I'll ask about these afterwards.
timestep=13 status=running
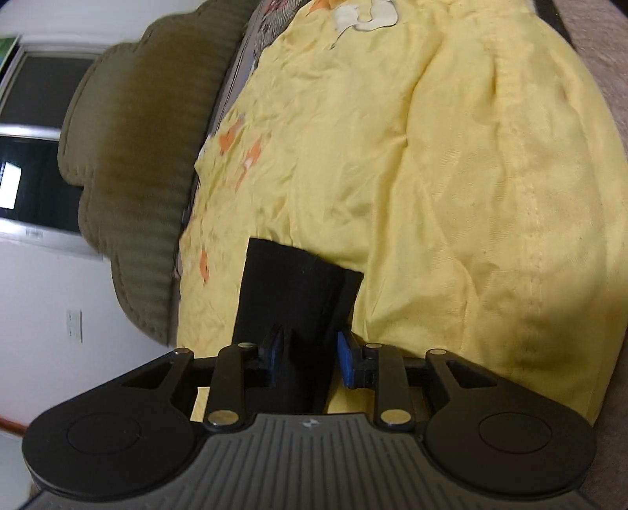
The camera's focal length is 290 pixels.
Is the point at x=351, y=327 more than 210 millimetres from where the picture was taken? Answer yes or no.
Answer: No
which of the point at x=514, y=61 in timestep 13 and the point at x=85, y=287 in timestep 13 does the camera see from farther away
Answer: The point at x=85, y=287 in timestep 13 is farther.
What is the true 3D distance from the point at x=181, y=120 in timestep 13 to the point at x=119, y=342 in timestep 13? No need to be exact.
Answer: It's about 1130 millimetres.
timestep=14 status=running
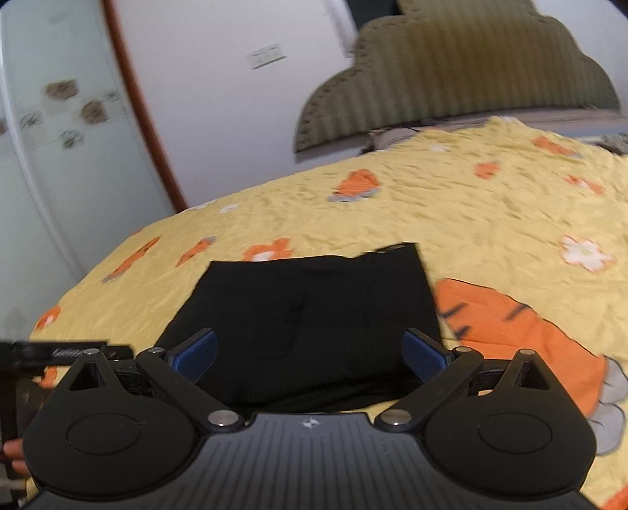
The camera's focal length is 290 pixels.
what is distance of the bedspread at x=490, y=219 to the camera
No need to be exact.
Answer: It's roughly 322 millimetres from the lens.
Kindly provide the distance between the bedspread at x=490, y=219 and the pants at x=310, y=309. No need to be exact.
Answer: Roughly 258 millimetres.
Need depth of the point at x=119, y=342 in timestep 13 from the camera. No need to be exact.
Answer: About 1197 millimetres.
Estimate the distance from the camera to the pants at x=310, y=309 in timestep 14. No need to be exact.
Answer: The camera is 251 millimetres from the pants at x=310, y=309 in timestep 14.
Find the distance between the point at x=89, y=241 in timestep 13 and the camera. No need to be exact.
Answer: 1050 millimetres, roughly.
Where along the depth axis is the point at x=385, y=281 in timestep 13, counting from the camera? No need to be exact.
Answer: Depth: 122 millimetres.
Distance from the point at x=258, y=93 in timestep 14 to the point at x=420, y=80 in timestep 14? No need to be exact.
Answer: They're about 767 millimetres apart.
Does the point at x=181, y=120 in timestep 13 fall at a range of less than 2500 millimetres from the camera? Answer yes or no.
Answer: Yes
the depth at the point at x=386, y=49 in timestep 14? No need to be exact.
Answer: Roughly 1008 millimetres from the viewpoint.
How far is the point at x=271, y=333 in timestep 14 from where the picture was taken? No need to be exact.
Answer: The depth is 240 millimetres.
